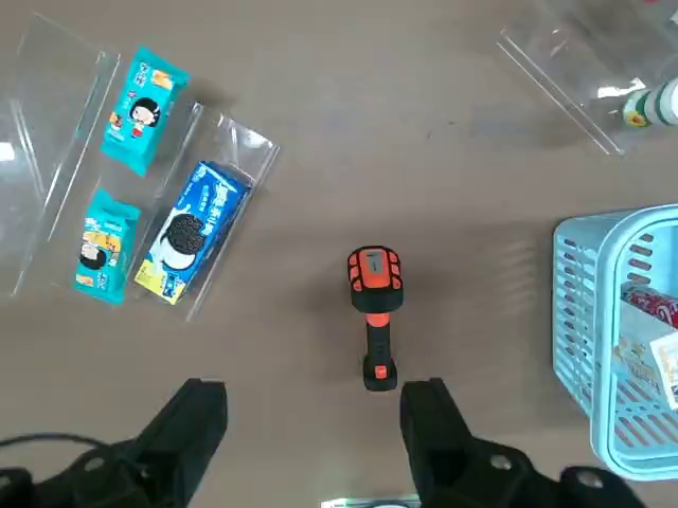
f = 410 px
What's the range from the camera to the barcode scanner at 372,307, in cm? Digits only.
52.2
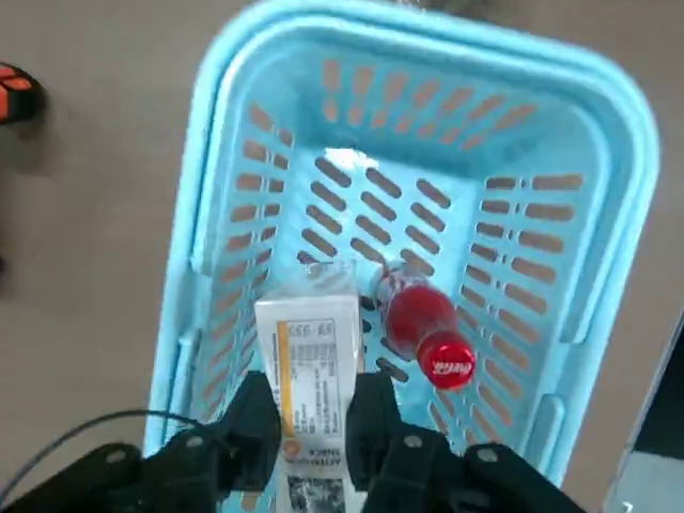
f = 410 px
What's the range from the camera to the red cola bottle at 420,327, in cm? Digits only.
24.5
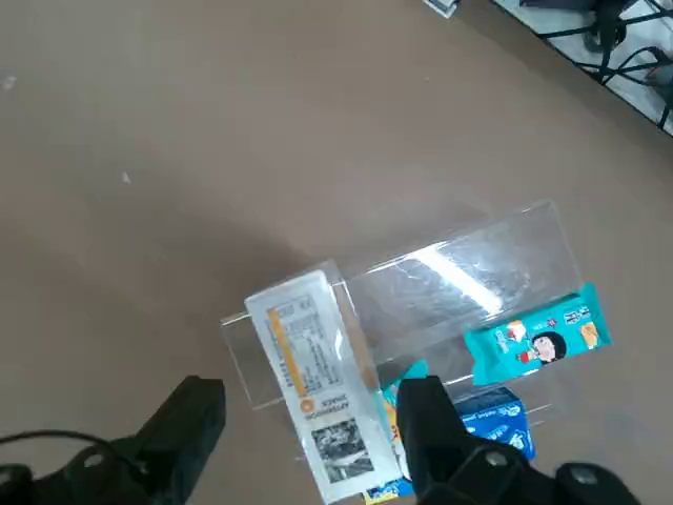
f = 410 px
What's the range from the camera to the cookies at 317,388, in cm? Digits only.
17.0
